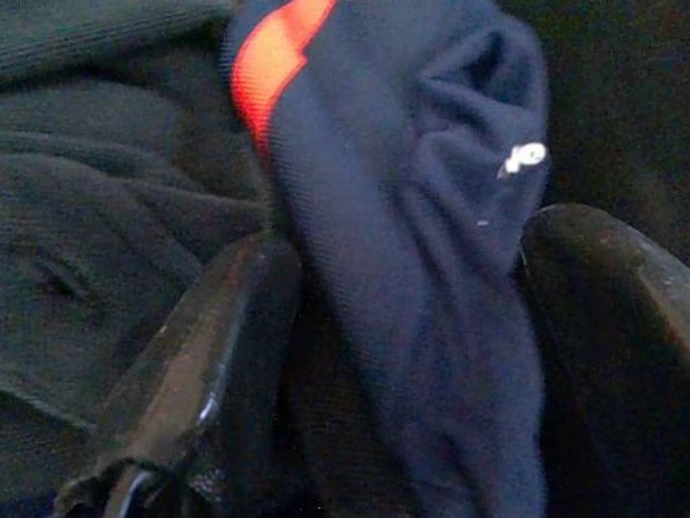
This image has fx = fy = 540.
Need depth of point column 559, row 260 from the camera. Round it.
About 9 cm.

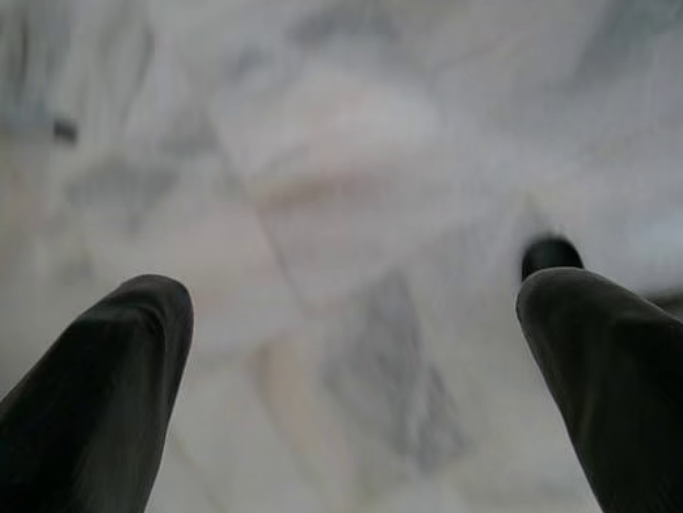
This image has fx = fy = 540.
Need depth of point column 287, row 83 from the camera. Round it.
About 72 cm.

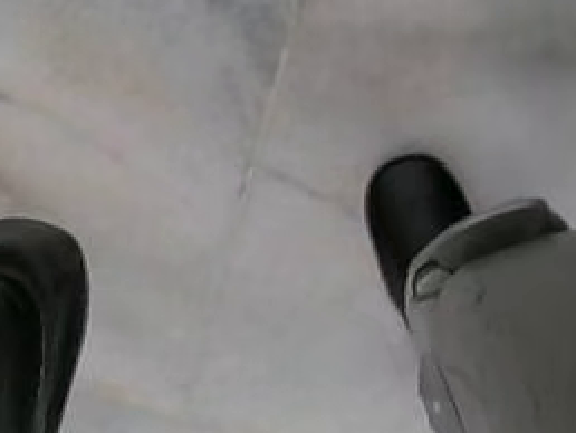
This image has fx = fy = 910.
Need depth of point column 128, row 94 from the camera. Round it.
About 62 cm.

